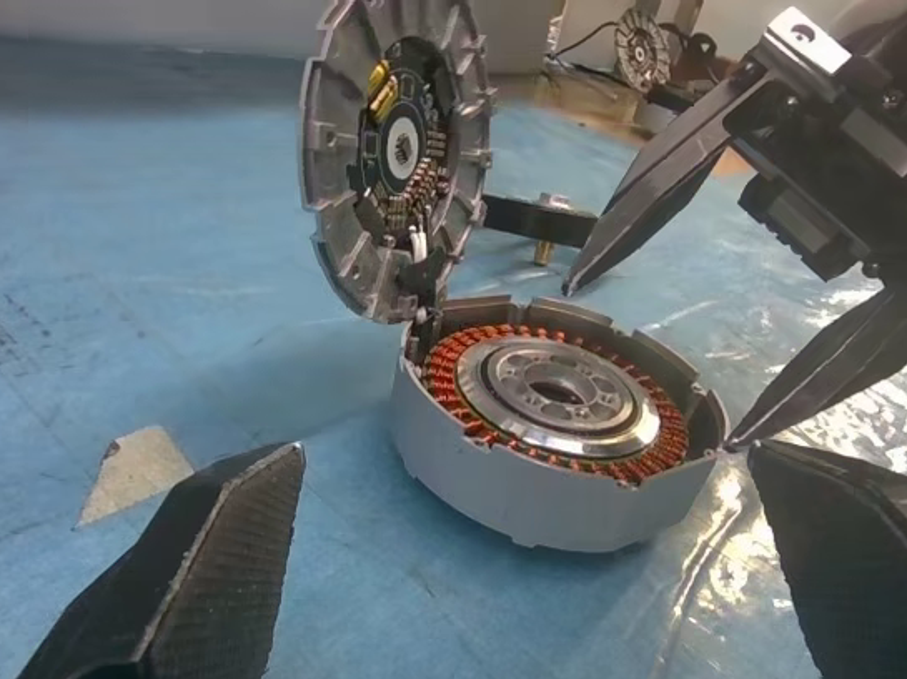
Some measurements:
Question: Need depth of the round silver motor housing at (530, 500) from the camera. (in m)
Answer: 0.151 meters

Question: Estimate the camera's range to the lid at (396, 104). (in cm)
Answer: 15.6 centimeters

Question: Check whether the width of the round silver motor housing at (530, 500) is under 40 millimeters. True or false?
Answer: False

